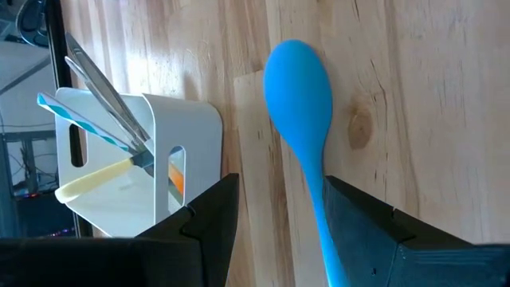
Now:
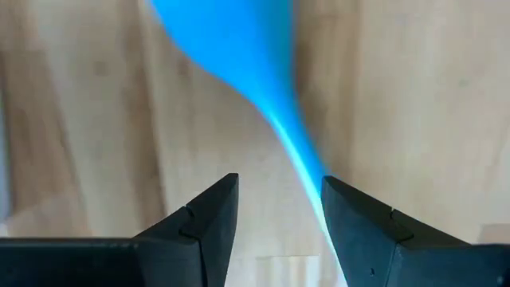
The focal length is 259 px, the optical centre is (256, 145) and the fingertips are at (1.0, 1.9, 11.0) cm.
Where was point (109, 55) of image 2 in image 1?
[262, 127]
